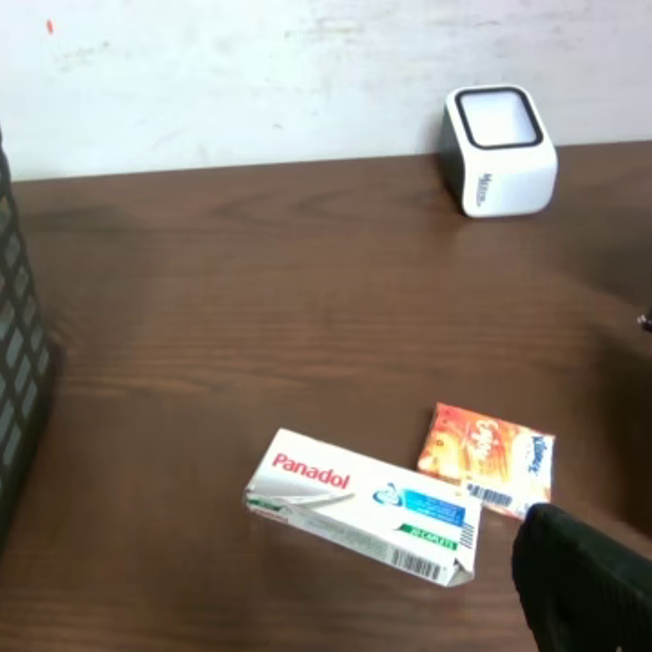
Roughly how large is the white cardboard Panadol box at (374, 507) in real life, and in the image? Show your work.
Actual size: about 12.5 cm
Endpoints: (262, 463), (474, 546)
Size in pixels = sqrt((474 - 262)^2 + (546 - 463)^2) = 228 px
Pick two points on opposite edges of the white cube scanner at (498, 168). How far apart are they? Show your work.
Actual size: about 13.1 cm
Endpoints: (491, 85), (502, 215)
Size in pixels = sqrt((502 - 491)^2 + (215 - 85)^2) = 130 px
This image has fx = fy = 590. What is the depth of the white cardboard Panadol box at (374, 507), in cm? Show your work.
Depth = focal length * actual size / size in pixels = 590 * 12.5 / 228 = 32.3 cm
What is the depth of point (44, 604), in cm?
32.7
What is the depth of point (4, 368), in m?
0.326
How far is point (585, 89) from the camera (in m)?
0.622
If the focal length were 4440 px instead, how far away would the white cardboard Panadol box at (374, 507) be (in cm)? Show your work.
Depth = focal length * actual size / size in pixels = 4440 * 12.5 / 228 = 243.4 cm
